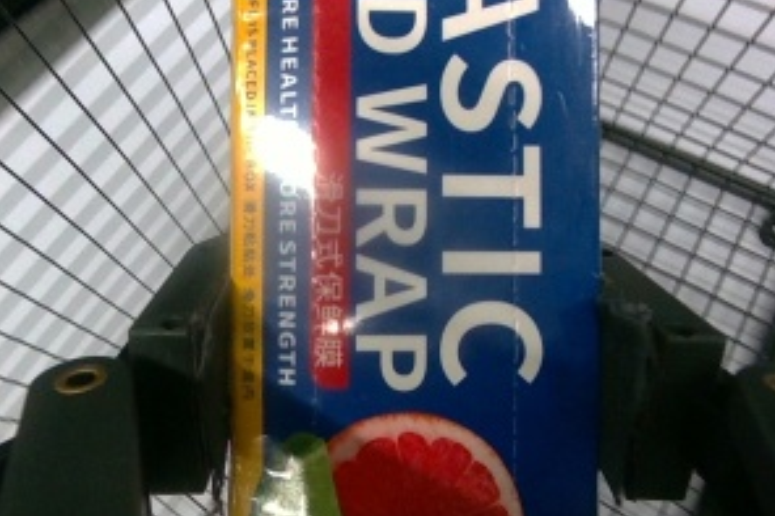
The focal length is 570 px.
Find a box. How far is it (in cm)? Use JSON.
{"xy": [354, 467], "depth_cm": 7.6}
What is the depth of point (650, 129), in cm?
24.7
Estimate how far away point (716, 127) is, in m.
0.24
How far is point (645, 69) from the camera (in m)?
0.26
